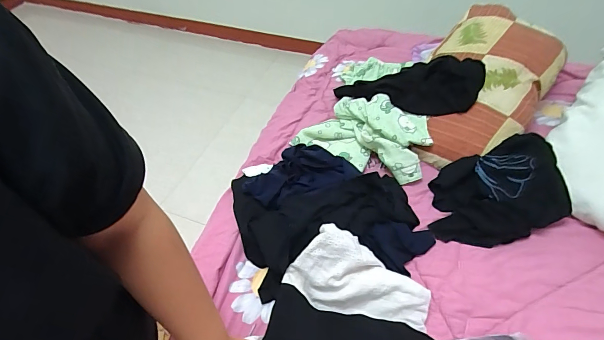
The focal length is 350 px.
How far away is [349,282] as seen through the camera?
2.103 ft

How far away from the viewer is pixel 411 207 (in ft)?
2.693

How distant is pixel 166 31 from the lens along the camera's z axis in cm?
237.8

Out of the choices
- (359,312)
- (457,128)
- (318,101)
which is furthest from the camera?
(318,101)

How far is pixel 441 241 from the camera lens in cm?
76.0

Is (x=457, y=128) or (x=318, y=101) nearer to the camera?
(x=457, y=128)

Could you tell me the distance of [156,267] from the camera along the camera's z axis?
0.365 meters

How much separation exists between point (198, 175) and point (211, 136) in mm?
277

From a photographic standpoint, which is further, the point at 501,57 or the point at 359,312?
the point at 501,57

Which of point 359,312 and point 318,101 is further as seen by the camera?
point 318,101

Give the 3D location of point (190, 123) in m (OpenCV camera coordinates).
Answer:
(-0.626, -0.261, 1.950)

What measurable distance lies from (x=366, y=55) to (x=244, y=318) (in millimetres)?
964

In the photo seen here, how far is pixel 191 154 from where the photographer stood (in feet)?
5.954

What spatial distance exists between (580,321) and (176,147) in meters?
1.733

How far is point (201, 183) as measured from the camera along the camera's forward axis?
1.664 meters

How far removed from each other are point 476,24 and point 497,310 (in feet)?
2.543

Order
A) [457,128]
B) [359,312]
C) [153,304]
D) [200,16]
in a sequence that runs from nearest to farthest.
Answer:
[153,304] → [359,312] → [457,128] → [200,16]

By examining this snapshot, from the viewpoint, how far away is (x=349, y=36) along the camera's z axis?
1.292 m

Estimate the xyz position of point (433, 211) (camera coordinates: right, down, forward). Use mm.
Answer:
(306, 96, 817)

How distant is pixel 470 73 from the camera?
873 mm

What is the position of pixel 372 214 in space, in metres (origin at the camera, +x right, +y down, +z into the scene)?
(0.149, 0.093, 0.736)

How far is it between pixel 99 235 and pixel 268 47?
2.088 metres

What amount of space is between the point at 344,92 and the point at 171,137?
119.8 centimetres
